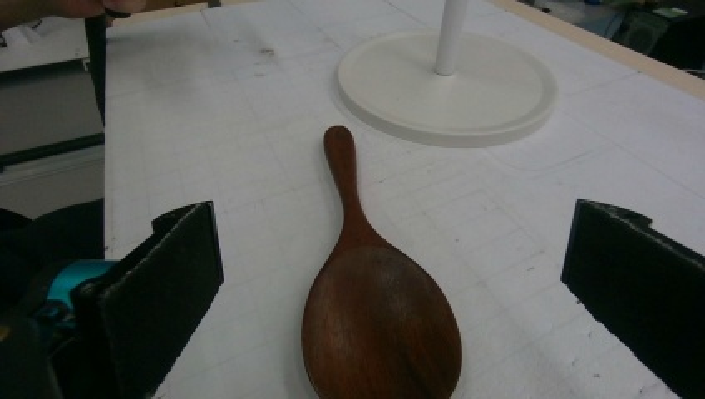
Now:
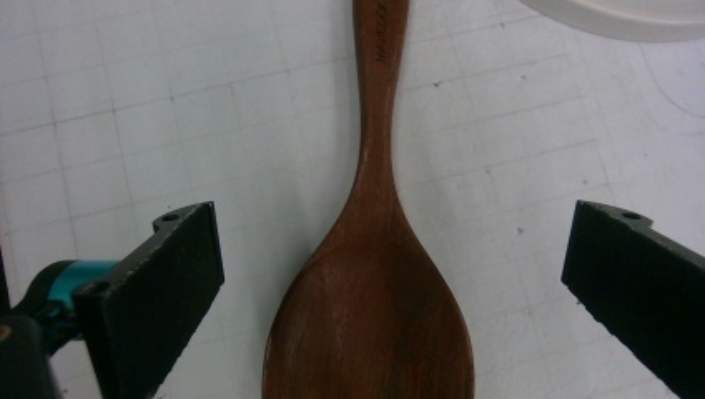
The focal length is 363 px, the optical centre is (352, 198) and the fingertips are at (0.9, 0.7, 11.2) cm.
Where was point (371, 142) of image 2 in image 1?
[348, 202]
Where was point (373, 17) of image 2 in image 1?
[337, 153]
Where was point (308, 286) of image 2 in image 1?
[325, 280]
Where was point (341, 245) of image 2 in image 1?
[342, 253]
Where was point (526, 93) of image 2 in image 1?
[433, 176]
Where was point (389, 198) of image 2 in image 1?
[366, 226]
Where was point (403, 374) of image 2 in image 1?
[405, 334]
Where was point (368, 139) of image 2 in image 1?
[346, 200]
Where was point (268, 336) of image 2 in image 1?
[300, 328]
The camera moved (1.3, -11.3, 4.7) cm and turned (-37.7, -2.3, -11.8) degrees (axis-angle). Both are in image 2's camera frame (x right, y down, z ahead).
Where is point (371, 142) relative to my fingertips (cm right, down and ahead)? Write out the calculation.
Same point in image 1: (348, 202)
Lens distortion: small
With the camera's turn undone = (348, 202) rotated by (37.7, 2.3, 11.8) degrees = (393, -74)
Shift in y = -74 - 142 = -216 px
Pixels from centre = -74 - 198 = -272 px
Depth = (focal length * move down - pixels from centre * move ahead) / shift = (363 * (-11.3) - (-272) * 4.7) / (-216) = (-4101.9 - (-1278.4)) / (-216) = -2823.5 / (-216) = 13.1 cm
Right of the camera = (x - centre x) * depth / focal length = (371 - 352) * 13.1 / 363 = 0.7 cm
Down from the camera = (y - centre y) * depth / focal length = (142 - 198) * 13.1 / 363 = -2.0 cm
From the fingertips = (right, down, depth) - fingertips = (0.7, -2.0, 13.1) - (0.9, 0.7, 11.2) = (-0.2, -2.7, 1.9) cm
Between the fingers? no
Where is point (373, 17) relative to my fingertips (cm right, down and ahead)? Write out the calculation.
Same point in image 1: (337, 153)
Lens distortion: small
With the camera's turn undone = (337, 153) rotated by (37.7, 2.3, 11.8) degrees = (395, -161)
Shift in y = -161 - 17 = -178 px
Pixels from centre = -161 - 198 = -359 px
Depth = (focal length * move down - pixels from centre * move ahead) / shift = (363 * (-11.3) - (-359) * 4.7) / (-178) = (-4101.9 - (-1687.3)) / (-178) = -2414.6 / (-178) = 13.6 cm
Right of the camera = (x - centre x) * depth / focal length = (373 - 352) * 13.6 / 363 = 0.8 cm
Down from the camera = (y - centre y) * depth / focal length = (17 - 198) * 13.6 / 363 = -6.8 cm
From the fingertips = (right, down, depth) - fingertips = (0.8, -6.8, 13.6) - (0.9, 0.7, 11.2) = (-0.1, -7.5, 2.4) cm
Between the fingers? no
